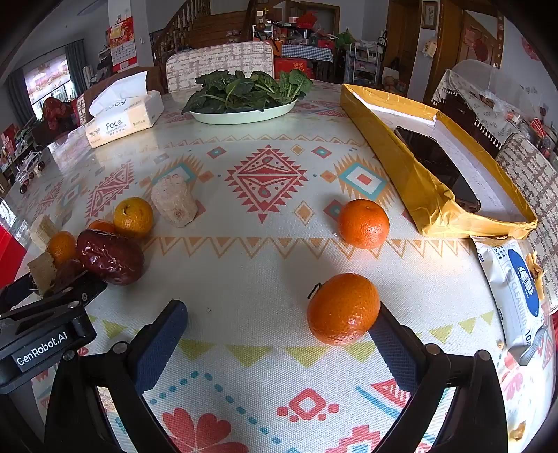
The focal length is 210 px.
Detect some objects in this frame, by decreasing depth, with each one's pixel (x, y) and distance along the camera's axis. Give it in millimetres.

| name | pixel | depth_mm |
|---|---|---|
| green leafy vegetable | [222, 91] | 249 |
| black smartphone | [425, 148] | 216 |
| beige candy block | [171, 196] | 130 |
| yellow cardboard box | [432, 206] | 128 |
| dark red date | [117, 260] | 104 |

